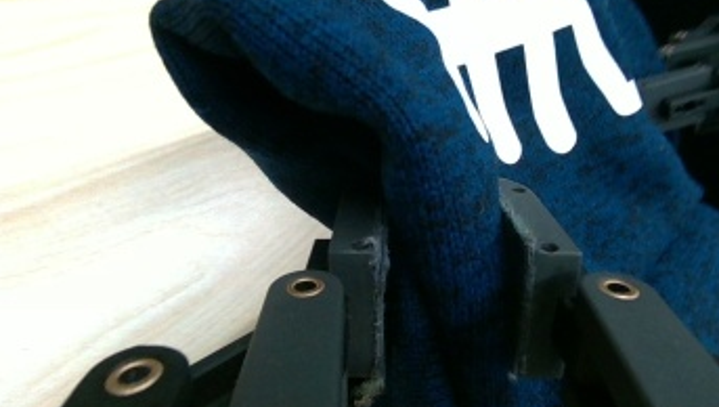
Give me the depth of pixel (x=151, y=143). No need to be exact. About 22 cm from the camera.
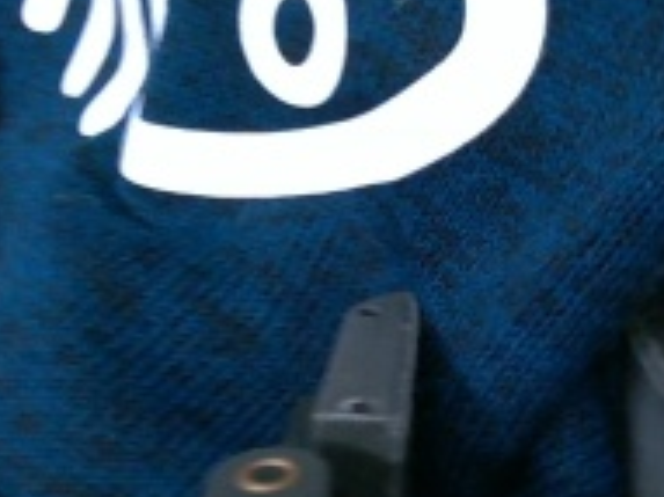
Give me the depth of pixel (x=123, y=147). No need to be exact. About 15 cm from the camera.
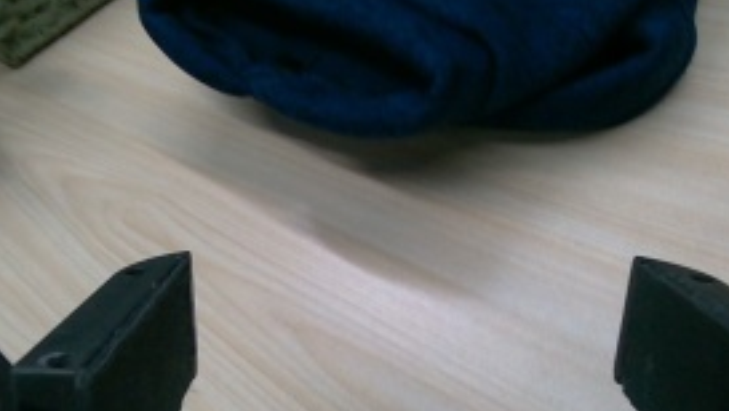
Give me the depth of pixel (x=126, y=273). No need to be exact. About 9 cm from the camera.
